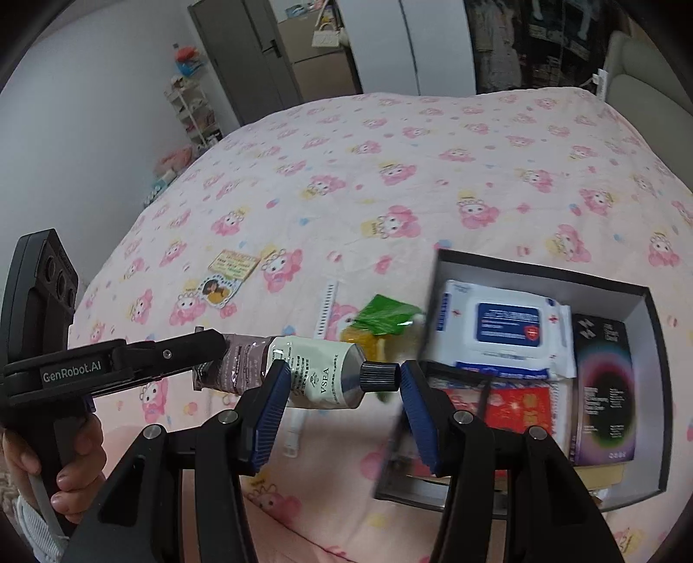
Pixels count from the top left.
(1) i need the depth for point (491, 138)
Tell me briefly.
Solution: Point (491, 138) has a depth from the camera of 21.6 inches.
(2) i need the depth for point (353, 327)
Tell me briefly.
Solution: Point (353, 327) has a depth from the camera of 11.9 inches.
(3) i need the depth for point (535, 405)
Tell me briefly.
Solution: Point (535, 405) has a depth from the camera of 7.7 inches.
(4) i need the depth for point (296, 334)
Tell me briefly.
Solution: Point (296, 334) has a depth from the camera of 14.0 inches.
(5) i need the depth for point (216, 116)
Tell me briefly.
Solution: Point (216, 116) has a depth from the camera of 80.4 inches.
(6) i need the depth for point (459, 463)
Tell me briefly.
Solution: Point (459, 463) has a depth from the camera of 2.3 inches.
